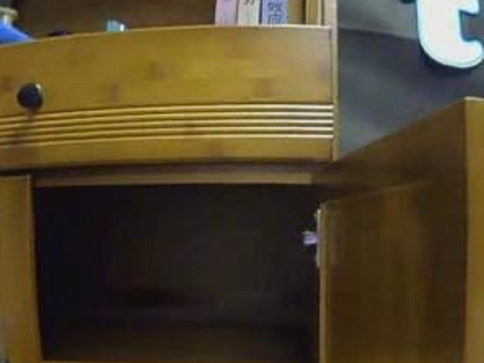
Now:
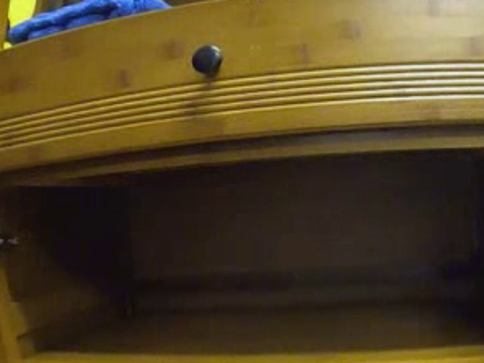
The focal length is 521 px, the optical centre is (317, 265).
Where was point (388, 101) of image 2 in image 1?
[179, 138]
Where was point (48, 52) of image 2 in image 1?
out of view
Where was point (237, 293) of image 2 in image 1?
[81, 306]
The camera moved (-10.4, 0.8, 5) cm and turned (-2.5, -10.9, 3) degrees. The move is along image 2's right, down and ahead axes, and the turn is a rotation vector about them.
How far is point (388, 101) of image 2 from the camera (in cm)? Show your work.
Match in image 1: (179, 138)
Lens distortion: too large to triangulate
Depth by eye ≈ 40.9 cm
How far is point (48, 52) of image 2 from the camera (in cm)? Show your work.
Match in image 1: out of view, so can't triangulate
Depth by eye ≈ 41.9 cm
